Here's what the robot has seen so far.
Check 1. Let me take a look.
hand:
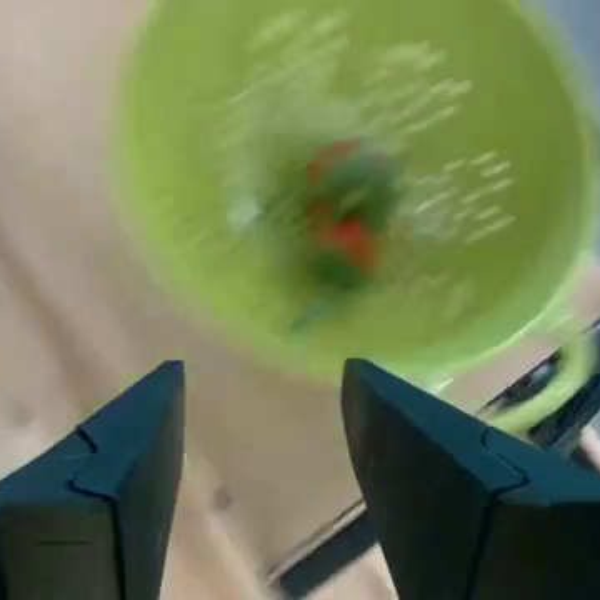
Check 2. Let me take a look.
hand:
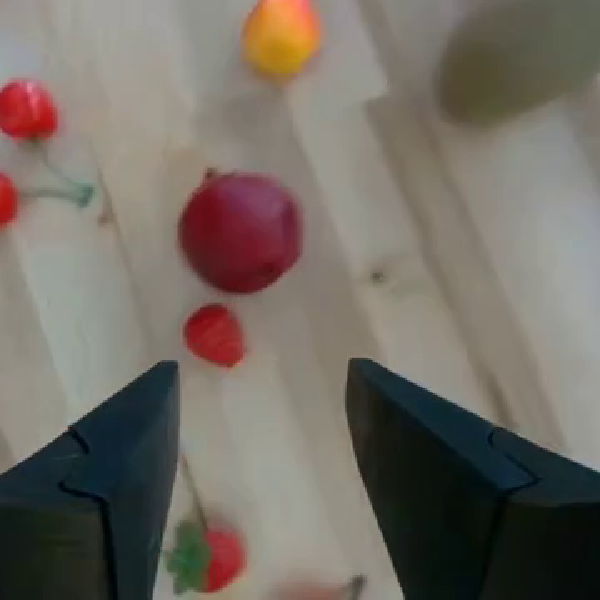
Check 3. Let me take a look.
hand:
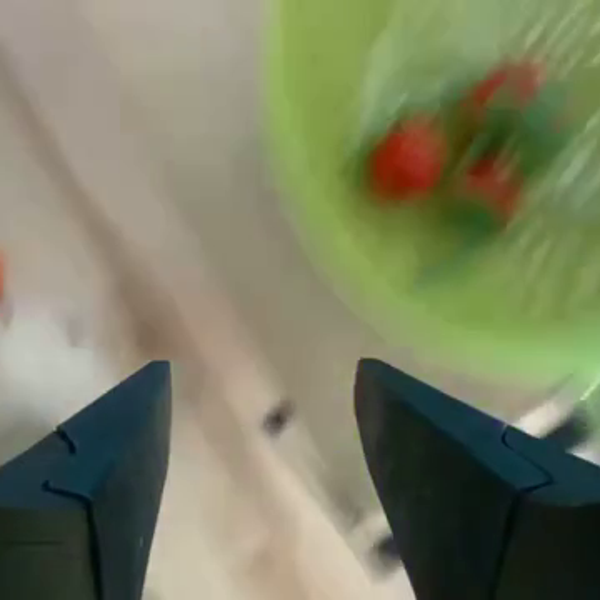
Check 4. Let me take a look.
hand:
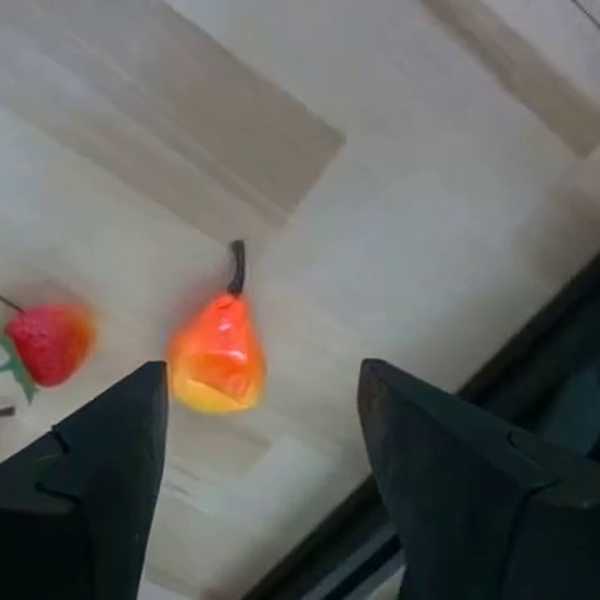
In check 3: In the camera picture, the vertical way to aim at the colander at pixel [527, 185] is up.
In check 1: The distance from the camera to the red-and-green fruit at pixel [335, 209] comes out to 8.5 inches.
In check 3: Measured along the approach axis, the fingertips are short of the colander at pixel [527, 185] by 4.0 inches.
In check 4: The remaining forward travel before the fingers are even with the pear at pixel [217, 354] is 1.4 inches.
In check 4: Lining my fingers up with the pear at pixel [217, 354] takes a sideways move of 0.5 inches left.
